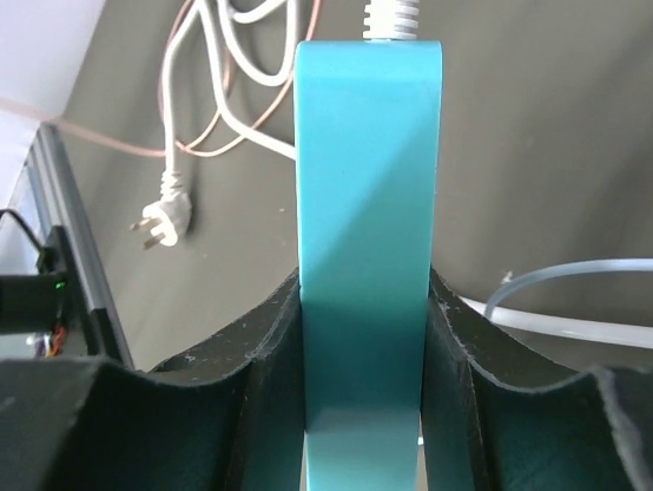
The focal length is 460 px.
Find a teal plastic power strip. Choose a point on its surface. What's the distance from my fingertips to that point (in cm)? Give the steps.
Where the fingertips would meet: at (365, 274), depth ≈ 14.9 cm
Teal plastic power strip: at (368, 96), depth ≈ 9.4 cm
Forward = object depth − fingertip depth = 9.4 − 14.9 = -5.5 cm
Right of the fingertips ≈ 0.2 cm
Down from the fingertips ≈ -4.4 cm
Total distance = √(forward² + right² + down²) = √((-5.5)² + 0.2² + (-4.4)²) = 7.0 cm
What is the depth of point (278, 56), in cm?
31.1
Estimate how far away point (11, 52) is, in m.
0.591
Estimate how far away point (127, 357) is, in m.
0.410
